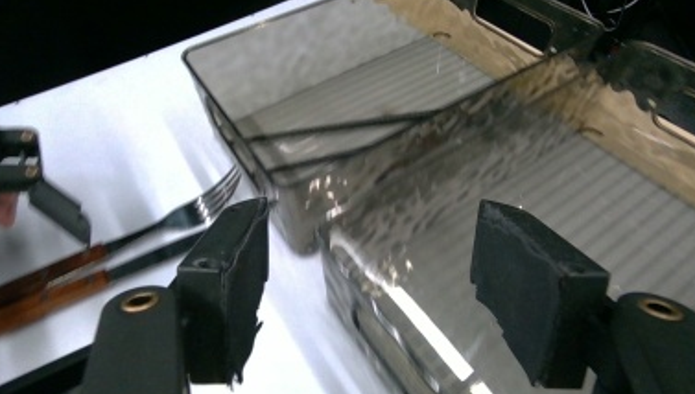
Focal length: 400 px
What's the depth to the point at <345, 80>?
In camera coordinates, the point at <345, 80> has a depth of 37.2 centimetres.

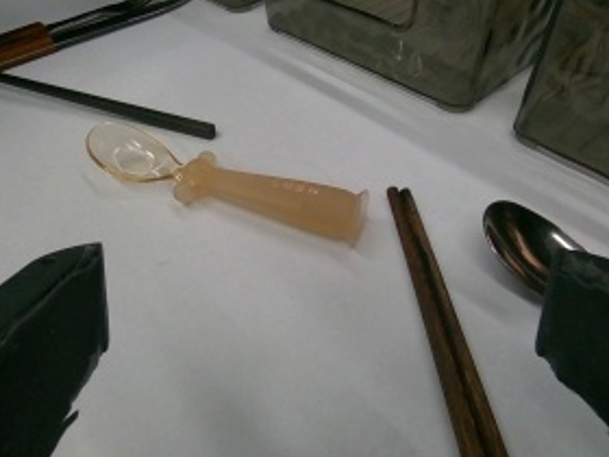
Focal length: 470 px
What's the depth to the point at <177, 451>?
In camera coordinates, the point at <177, 451> has a depth of 13.1 centimetres.

